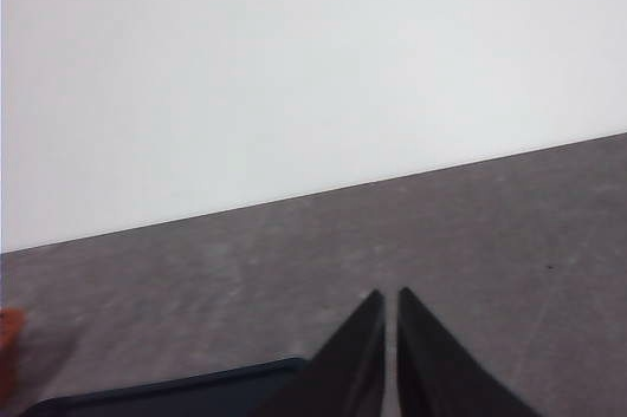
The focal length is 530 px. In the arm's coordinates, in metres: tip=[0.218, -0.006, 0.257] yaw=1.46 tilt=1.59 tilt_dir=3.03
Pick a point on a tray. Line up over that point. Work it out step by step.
Tray: at (153, 410)
Going straight down, the gripper lands: below the picture
Offset right in the picture: about -0.249 m
Offset up in the picture: about 0.242 m
Picture right, in the arm's axes = (cos(yaw), sin(yaw)) = (cos(1.46), sin(1.46)) = (0.111, 0.994)
Picture up, in the arm's axes = (-sin(yaw), cos(yaw)) = (-0.994, 0.111)
Move = offset right * picture right + offset up * picture up = -0.249 * (0.111, 0.994) + 0.242 * (-0.994, 0.111) = (-0.268, -0.221) m
New position = tip + move = (0.218, -0.006) + (-0.268, -0.221) = (-0.050, -0.227) m
Distance to move = sqrt((-0.268)^2 + (-0.221)^2) = 0.347 m
Already lined up (within 0.02 m)? 0.347 >= 0.02, so no
